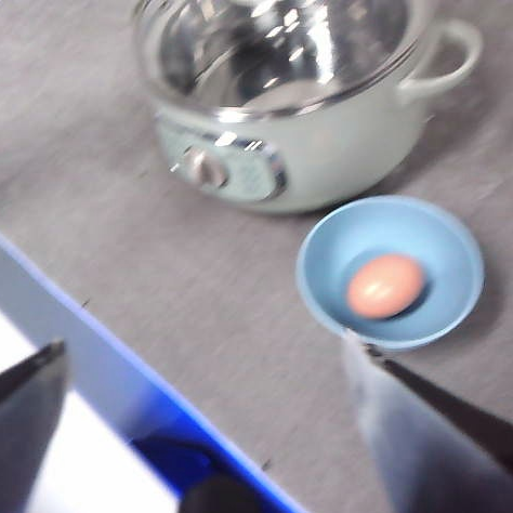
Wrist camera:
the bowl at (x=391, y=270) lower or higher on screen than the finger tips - higher
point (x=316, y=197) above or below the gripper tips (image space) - above
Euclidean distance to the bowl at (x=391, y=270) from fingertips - 0.263 m
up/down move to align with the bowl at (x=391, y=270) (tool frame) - down 0.066 m
